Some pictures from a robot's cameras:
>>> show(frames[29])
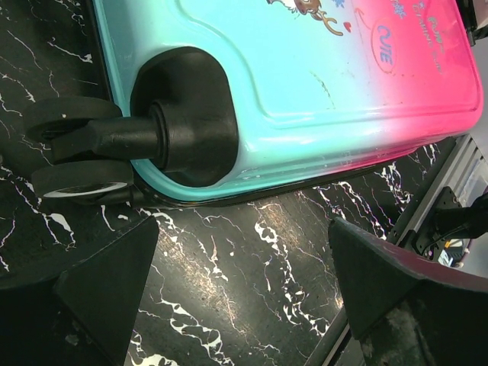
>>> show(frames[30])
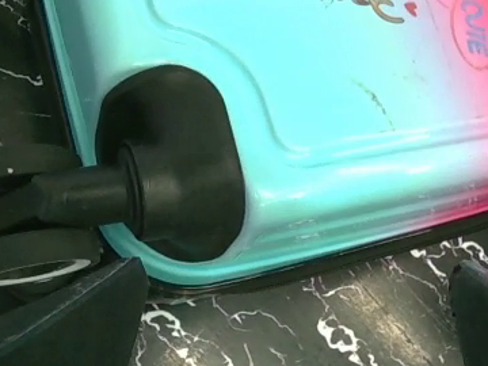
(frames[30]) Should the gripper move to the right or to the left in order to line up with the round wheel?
left
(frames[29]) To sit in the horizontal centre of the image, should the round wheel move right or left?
right
